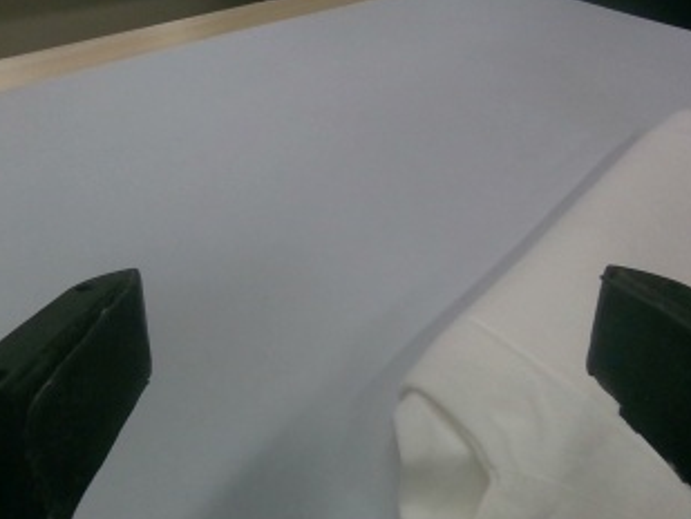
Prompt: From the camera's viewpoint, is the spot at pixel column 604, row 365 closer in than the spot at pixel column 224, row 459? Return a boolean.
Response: true

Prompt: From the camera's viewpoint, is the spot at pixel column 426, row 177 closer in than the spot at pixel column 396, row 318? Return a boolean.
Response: false

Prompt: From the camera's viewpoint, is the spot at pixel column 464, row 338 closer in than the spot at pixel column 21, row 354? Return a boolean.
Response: false

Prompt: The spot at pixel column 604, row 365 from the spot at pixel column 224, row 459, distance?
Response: about 10.4 cm

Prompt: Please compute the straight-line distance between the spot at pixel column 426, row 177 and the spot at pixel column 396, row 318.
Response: about 9.8 cm

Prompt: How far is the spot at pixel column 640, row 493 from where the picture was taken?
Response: about 14.5 cm

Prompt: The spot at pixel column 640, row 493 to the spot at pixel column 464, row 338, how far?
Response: about 6.5 cm

